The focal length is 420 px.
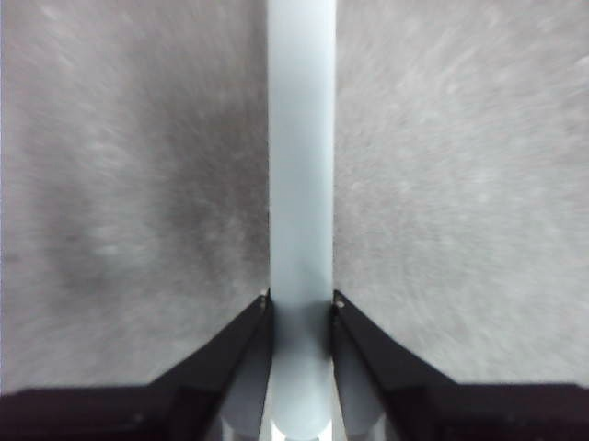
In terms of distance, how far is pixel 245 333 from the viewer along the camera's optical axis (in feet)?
0.33

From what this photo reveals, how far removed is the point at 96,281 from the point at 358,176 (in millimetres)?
154

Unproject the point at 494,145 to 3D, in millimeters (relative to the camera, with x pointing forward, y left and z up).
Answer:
(271, -125, 49)

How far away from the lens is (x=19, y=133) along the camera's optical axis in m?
0.22

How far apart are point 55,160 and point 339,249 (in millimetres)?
159

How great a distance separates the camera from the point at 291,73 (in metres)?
0.11

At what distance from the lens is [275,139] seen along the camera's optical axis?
0.11 metres

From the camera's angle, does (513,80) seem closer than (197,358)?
No

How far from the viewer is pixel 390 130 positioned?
261 mm

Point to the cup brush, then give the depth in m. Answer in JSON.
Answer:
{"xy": [301, 184], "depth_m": 0.114}

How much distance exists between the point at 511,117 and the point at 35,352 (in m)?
0.31

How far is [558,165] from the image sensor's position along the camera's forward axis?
0.907ft

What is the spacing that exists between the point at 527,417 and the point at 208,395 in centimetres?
4.9

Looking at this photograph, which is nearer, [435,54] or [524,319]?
[524,319]

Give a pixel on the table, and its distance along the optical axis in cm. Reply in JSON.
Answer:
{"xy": [460, 184], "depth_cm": 26.1}

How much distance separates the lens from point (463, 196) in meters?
0.26

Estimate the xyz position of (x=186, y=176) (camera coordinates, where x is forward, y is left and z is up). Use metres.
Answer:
(0.230, 0.063, 0.024)

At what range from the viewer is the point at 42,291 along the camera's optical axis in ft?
0.67

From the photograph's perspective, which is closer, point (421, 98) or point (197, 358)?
point (197, 358)
